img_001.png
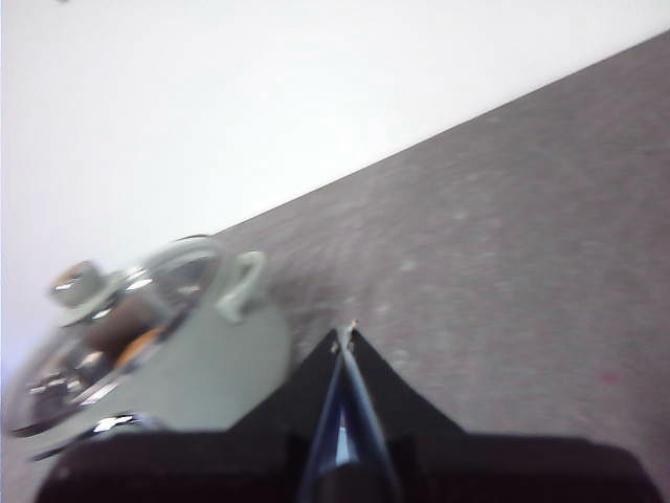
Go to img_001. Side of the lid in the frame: left.
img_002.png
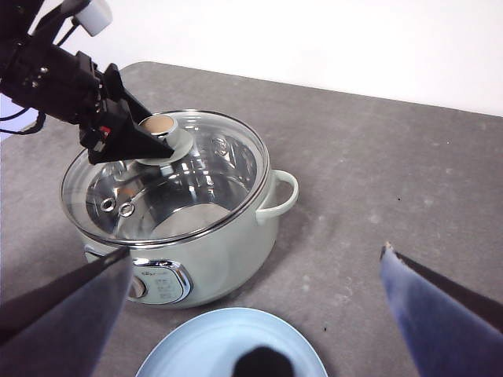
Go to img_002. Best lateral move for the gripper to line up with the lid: left.
